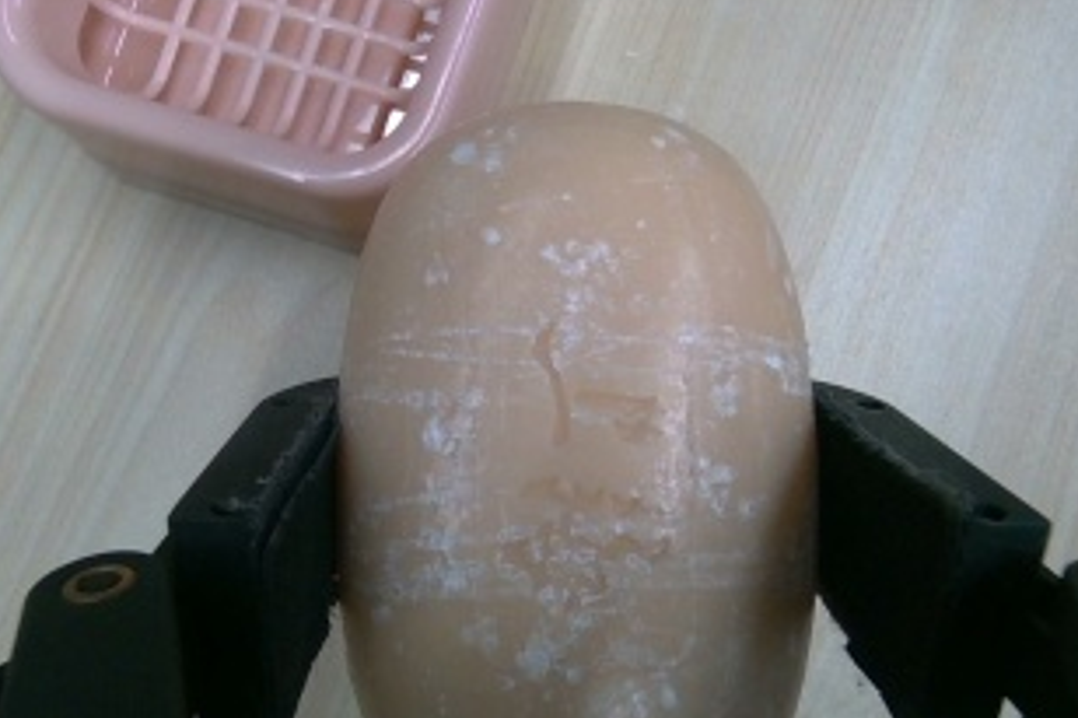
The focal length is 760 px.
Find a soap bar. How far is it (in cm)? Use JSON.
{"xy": [579, 422], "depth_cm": 7.4}
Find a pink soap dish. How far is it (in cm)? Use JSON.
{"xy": [257, 82], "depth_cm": 14.8}
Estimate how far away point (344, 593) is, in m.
0.084
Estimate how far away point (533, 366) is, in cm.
7.6
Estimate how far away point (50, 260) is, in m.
0.159
